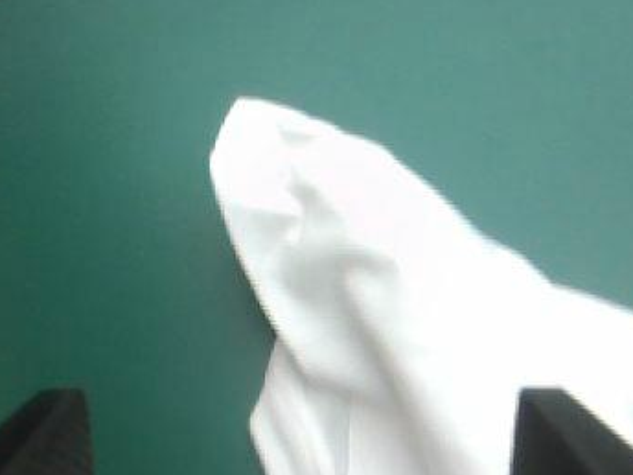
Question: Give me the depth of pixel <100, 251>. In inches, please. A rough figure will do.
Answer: 15 inches, roughly.

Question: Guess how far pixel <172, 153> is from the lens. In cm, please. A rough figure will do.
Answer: The camera is 38 centimetres from pixel <172, 153>.

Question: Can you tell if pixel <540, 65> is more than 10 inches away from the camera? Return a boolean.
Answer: True

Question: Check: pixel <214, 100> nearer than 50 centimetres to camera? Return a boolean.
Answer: True

